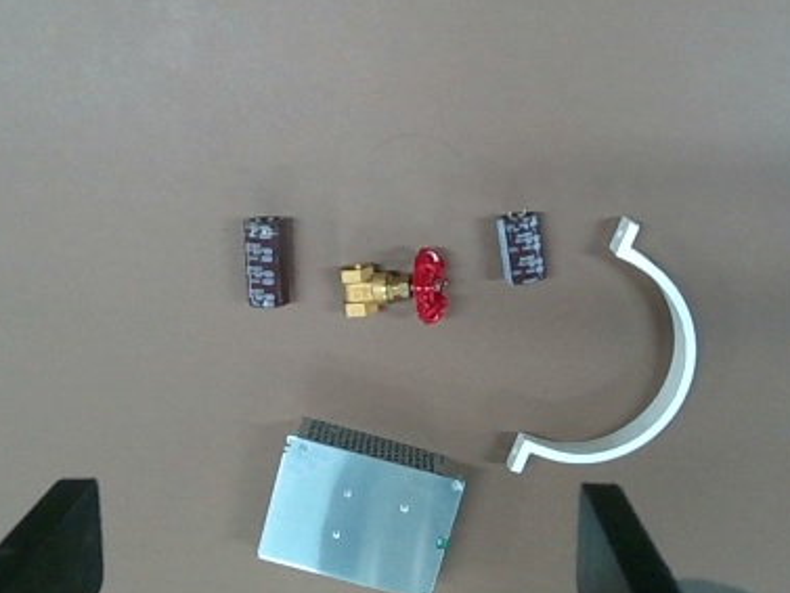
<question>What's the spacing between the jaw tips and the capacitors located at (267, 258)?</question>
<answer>40.5 cm from the fingertips.</answer>
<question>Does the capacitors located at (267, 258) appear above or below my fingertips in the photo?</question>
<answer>The capacitors located at (267, 258) appears above the fingertips in the photo.</answer>
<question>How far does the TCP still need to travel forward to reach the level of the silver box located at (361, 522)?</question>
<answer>Roughly 40.1 cm ahead of the tips.</answer>
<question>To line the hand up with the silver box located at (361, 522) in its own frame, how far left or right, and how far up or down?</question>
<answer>The gripper should go 1.1 cm to the left and 19.0 cm down.</answer>
